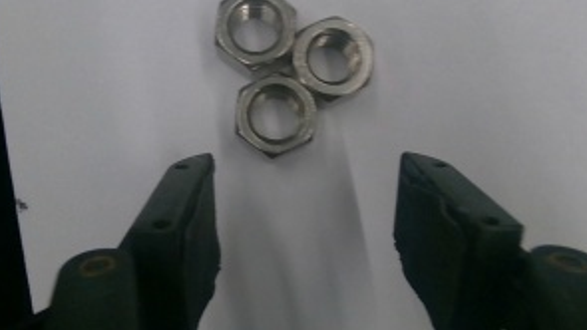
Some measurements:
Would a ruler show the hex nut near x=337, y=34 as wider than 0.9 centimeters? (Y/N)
Y
